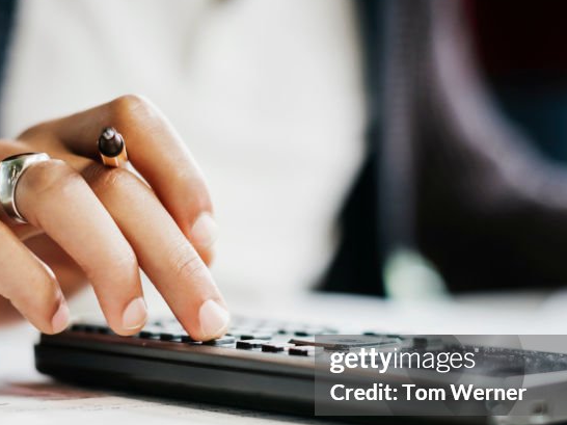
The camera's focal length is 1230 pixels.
[request] For the black calculator and the silver ring, whose distance to the camera is larger? Reply in plain English.
[reply] the silver ring
